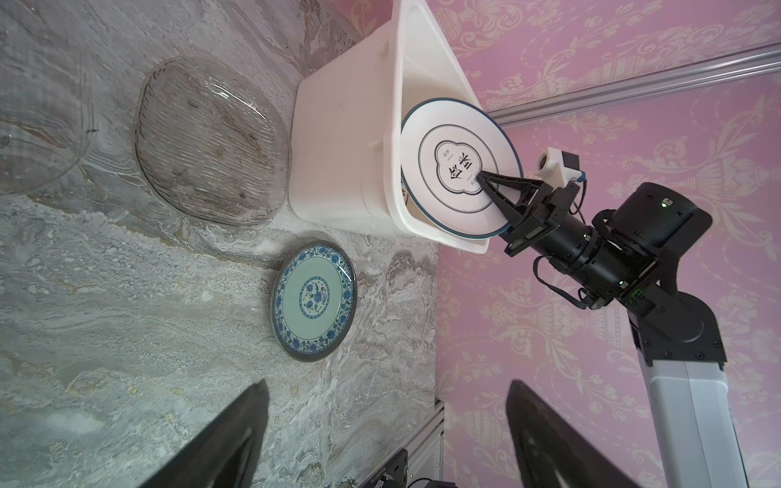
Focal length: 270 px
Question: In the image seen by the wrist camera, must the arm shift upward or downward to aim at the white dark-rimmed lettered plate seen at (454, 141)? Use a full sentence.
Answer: In my own camera frame, to point at the white dark-rimmed lettered plate seen at (454, 141) I have to go up.

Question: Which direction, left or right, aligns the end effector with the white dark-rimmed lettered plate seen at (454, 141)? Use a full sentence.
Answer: The side of the gripper that the white dark-rimmed lettered plate seen at (454, 141) is on is the right.

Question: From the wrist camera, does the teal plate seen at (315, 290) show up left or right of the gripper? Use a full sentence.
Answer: Horizontally, the teal plate seen at (315, 290) is offset from the gripper to the left.

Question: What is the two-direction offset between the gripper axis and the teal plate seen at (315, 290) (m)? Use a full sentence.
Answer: Move the gripper 0.097 m to the left and 0.146 m down.

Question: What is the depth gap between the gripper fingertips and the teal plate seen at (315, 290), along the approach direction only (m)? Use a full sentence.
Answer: Along where the gripper points, the separation between its tips and the teal plate seen at (315, 290) is 0.256 m.

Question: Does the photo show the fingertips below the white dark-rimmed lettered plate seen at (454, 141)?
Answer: Yes.

